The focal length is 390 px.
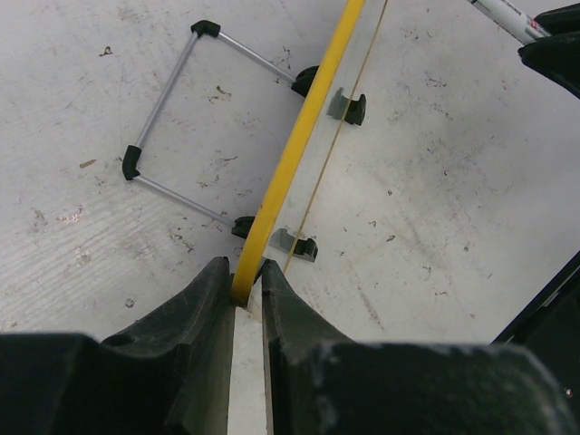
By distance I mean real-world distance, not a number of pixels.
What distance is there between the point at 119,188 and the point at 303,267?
166 millimetres

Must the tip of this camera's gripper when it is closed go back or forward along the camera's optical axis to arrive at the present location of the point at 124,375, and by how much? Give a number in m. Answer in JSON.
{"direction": "back", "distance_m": 0.105}

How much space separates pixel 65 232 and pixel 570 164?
0.574 meters

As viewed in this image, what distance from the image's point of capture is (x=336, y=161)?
37.4 centimetres

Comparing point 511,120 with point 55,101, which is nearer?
point 55,101

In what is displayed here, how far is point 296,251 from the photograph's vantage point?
336 mm

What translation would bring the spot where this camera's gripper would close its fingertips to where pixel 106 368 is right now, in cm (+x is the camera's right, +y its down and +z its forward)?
(-0.2, -0.3, -10.8)

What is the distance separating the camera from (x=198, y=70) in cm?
32.8

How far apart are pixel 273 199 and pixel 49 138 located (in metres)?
0.241

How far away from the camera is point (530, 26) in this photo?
20.6cm

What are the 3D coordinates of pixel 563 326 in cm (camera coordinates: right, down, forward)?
(31.2, 12.5, 47.0)

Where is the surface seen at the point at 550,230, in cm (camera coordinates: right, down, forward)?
(30.7, 1.6, 48.6)

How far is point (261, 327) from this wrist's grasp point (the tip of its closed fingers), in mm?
190

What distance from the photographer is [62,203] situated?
0.894 feet

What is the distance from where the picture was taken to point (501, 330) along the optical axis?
43.4 cm

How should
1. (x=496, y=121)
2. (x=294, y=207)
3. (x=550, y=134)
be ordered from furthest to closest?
(x=550, y=134) → (x=496, y=121) → (x=294, y=207)

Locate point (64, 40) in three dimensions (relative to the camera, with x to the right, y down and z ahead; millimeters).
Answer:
(-173, -136, 287)

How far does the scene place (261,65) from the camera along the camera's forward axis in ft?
1.158

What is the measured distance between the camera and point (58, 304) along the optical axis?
0.864 feet

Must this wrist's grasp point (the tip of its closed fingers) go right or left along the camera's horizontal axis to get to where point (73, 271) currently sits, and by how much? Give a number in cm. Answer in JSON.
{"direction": "left", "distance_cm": 13.9}

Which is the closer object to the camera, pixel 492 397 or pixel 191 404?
pixel 492 397

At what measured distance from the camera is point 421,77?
0.432 metres

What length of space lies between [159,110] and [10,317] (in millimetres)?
186

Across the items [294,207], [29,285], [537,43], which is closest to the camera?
[537,43]

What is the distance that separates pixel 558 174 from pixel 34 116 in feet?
1.855

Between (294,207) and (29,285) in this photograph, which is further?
(294,207)

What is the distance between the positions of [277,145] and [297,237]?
0.084 m
